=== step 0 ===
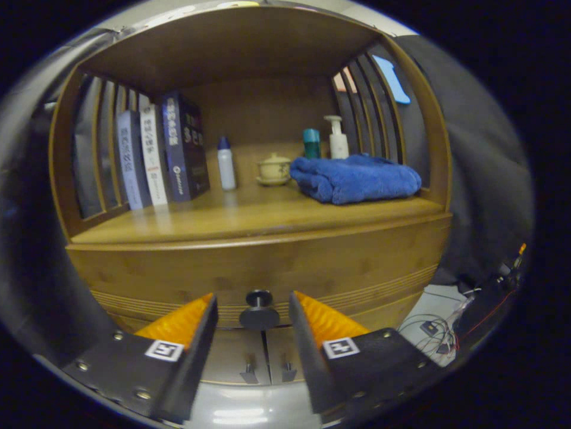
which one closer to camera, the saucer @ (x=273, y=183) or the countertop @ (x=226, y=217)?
countertop
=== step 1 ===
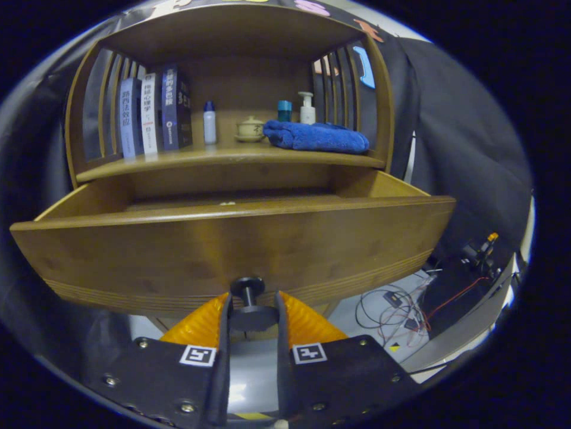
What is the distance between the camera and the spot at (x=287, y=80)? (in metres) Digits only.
0.489
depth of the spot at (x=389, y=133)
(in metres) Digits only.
0.279
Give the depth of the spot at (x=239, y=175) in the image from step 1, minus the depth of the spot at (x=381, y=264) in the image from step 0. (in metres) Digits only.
0.211
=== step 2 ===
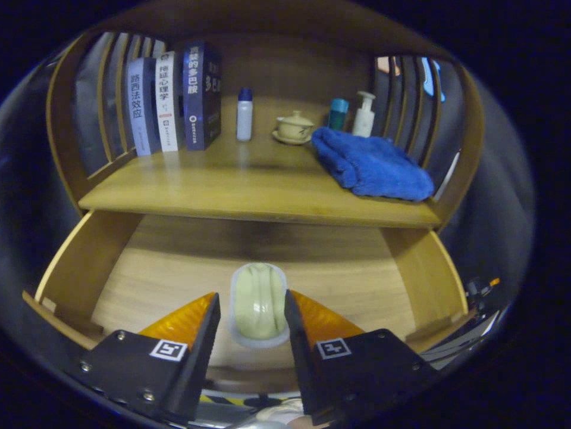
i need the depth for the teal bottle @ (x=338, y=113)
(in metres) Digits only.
0.361
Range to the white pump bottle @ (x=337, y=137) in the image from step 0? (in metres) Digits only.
0.426
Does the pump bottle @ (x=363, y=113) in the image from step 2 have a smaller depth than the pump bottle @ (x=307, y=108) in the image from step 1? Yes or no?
yes
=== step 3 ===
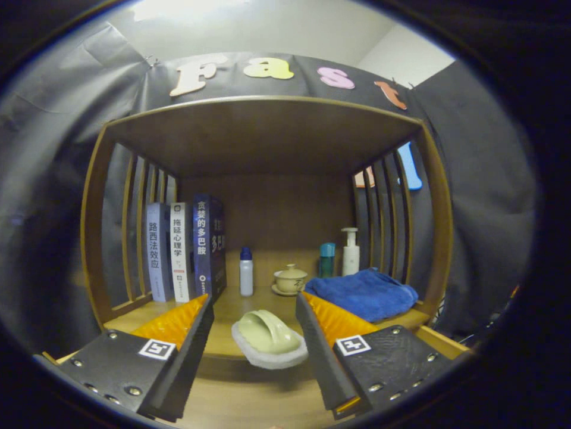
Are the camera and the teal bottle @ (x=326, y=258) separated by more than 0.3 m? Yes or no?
yes
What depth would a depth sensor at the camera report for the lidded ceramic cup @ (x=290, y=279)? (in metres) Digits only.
0.413
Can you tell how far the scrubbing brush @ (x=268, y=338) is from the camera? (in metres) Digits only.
0.182
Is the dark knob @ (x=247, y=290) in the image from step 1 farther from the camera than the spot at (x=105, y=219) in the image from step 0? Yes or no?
no
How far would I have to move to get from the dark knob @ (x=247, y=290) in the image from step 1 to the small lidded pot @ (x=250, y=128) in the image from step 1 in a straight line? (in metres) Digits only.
0.439
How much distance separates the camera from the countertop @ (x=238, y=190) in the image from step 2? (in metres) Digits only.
0.219
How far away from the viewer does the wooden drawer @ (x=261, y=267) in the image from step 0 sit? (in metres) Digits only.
0.174
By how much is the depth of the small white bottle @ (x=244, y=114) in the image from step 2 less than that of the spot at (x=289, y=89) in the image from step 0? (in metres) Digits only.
0.117
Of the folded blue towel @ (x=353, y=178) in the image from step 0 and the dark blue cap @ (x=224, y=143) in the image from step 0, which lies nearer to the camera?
folded blue towel
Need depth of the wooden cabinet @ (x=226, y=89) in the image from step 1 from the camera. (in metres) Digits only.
0.457
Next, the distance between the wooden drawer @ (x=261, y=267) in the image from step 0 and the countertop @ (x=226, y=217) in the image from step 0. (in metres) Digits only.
0.082
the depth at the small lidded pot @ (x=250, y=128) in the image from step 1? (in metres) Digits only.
0.438
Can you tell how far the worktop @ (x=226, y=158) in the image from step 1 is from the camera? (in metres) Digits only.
0.240
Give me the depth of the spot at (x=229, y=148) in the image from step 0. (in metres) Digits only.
0.394
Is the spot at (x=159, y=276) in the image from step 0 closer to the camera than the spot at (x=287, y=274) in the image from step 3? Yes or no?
yes
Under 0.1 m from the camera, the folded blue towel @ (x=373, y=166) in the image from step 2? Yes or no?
no
